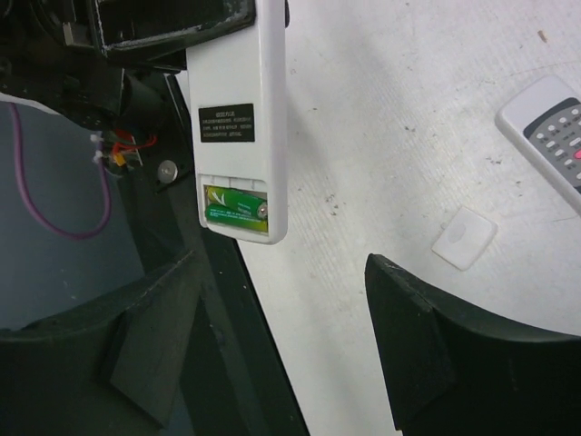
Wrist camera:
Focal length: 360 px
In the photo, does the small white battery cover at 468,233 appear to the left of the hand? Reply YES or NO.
NO
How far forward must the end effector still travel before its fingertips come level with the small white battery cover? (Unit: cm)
10.7
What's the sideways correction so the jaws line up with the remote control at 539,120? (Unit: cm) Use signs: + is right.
+20.6
